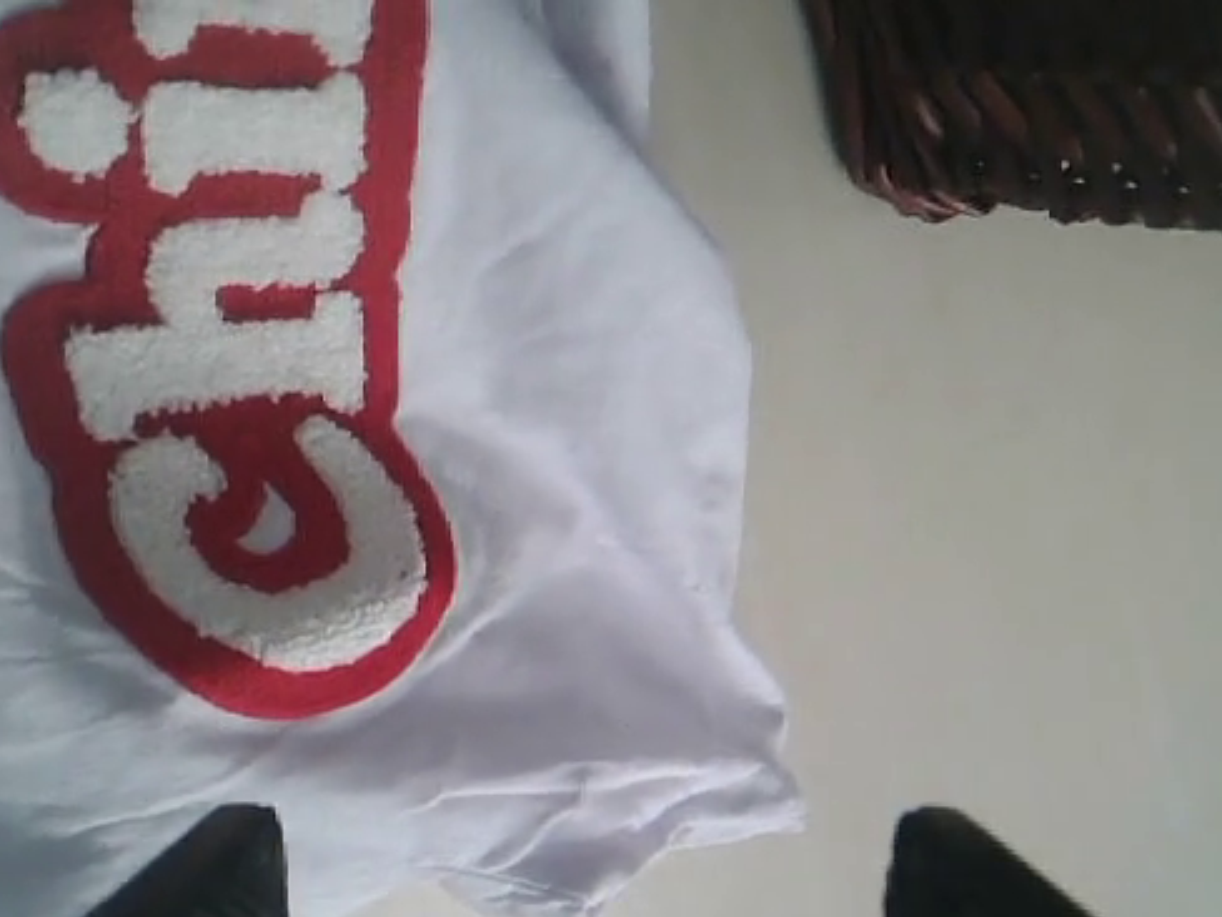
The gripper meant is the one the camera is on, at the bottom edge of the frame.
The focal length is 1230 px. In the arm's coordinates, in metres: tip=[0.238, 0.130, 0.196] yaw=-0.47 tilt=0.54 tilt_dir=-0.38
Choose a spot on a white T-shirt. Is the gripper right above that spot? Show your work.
White T-shirt: pixel (269, 362)
Going straight down, the gripper lands at: (164, 491)
Gap right in the image ≈ 0.027 m
Gap up in the image ≈ 0.024 m
Image right, in the arm's axes = (cos(yaw), sin(yaw)) = (cos(-0.47), sin(-0.47)) = (0.892, -0.453)
Image up, in the arm's axes = (-sin(yaw), cos(yaw)) = (0.453, 0.892)
Move = gap right * image right + gap up * image up = 0.027 * (0.892, -0.453) + 0.024 * (0.453, 0.892) = (0.035, 0.009) m
Target = tip + move = (0.238, 0.130) + (0.035, 0.009) = (0.273, 0.139) m
Length of the move = sqrt(0.035^2 + 0.009^2) = 0.036 m
Lined up (within 0.02 m)? 0.036 >= 0.02, so no
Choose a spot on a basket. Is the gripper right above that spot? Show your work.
Basket: pixel (1165, 113)
Going straight down, the gripper lands at: (164, 491)
Gap right in the image ≈ 0.219 m
Gap up in the image ≈ 0.081 m
Image right, in the arm's axes = (cos(yaw), sin(yaw)) = (cos(-0.47), sin(-0.47)) = (0.892, -0.453)
Image up, in the arm's axes = (-sin(yaw), cos(yaw)) = (0.453, 0.892)
Move = gap right * image right + gap up * image up = 0.219 * (0.892, -0.453) + 0.081 * (0.453, 0.892) = (0.232, -0.027) m
Target = tip + move = (0.238, 0.130) + (0.232, -0.027) = (0.470, 0.103) m
Length of the move = sqrt(0.232^2 + (-0.027)^2) = 0.234 m
Lined up (within 0.02 m)? 0.234 >= 0.02, so no
